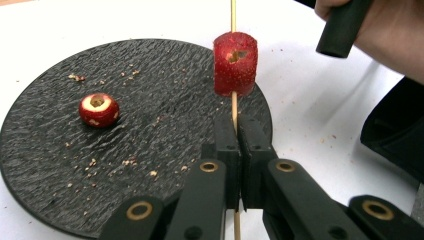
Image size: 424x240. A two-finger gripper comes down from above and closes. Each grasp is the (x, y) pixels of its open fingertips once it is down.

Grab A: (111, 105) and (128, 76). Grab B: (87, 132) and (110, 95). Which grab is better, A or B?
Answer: B

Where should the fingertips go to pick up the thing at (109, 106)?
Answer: [[63, 128], [130, 100]]

